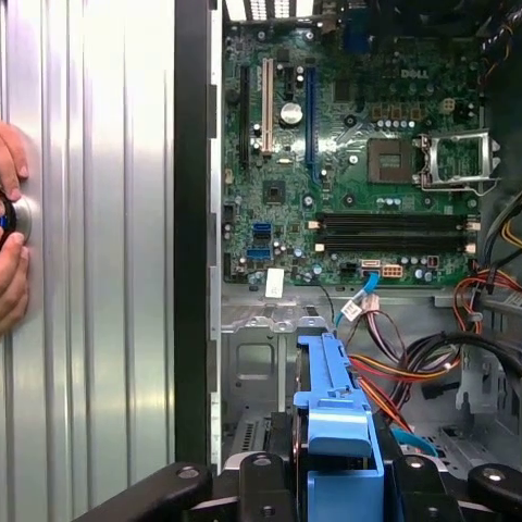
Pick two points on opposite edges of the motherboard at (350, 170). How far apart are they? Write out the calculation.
Real span ~ 23.3 cm
Opposite edges: (349, 284), (353, 34)
Apparent span = sqrt((353 - 349)**2 + (284 - 34)**2) = 250 px
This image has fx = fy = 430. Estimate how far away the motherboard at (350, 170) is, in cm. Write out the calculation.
Distance = focal length * real span / apparent span = 430 * 23.3 / 250 = 40.1 cm
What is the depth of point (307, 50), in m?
0.403
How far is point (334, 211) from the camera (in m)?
0.408
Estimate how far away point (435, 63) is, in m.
0.407
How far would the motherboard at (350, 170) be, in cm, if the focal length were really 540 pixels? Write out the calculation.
Distance = focal length * real span / apparent span = 540 * 23.3 / 250 = 50.3 cm
